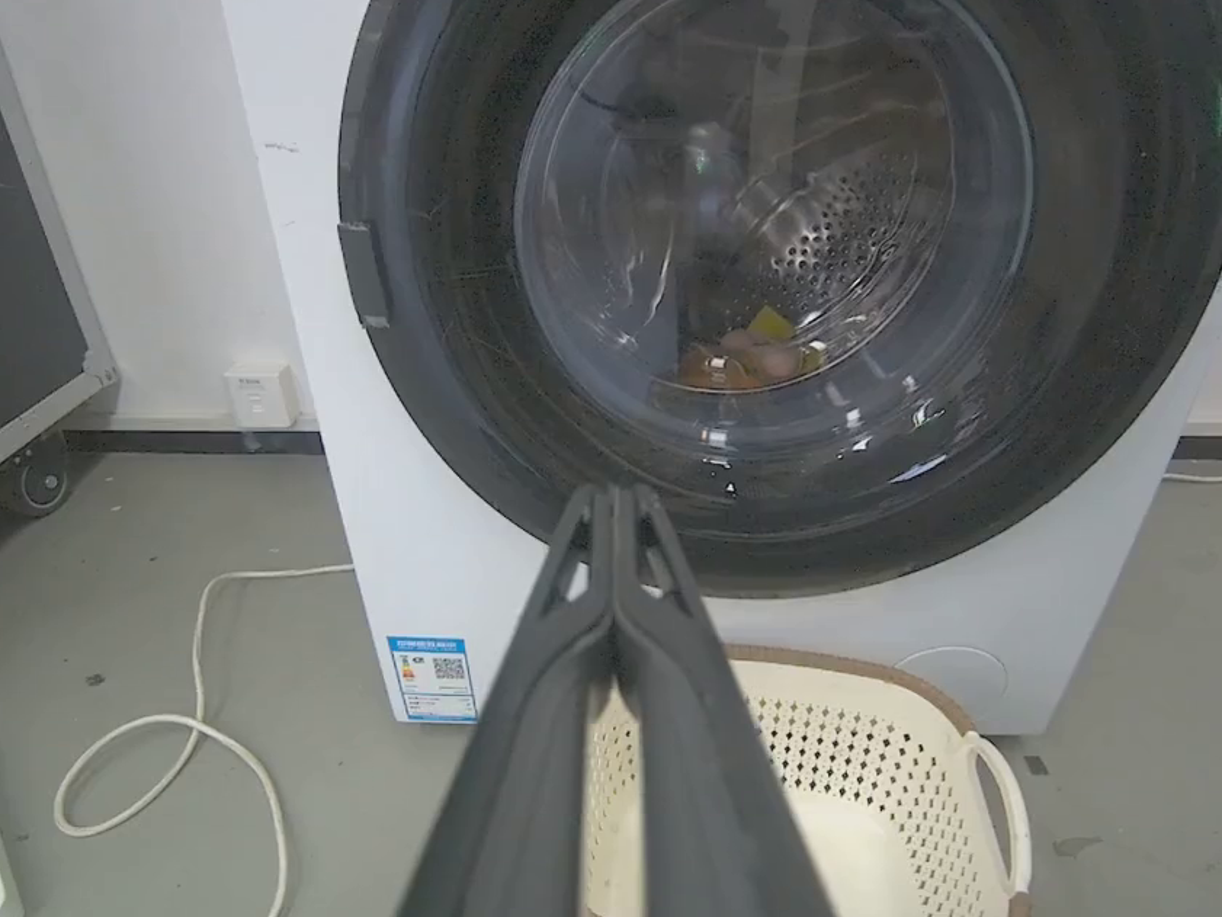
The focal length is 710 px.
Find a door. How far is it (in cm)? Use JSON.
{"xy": [425, 391], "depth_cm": 45.9}
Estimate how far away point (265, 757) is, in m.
0.684
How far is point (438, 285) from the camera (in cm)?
43.1
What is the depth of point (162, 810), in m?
0.639
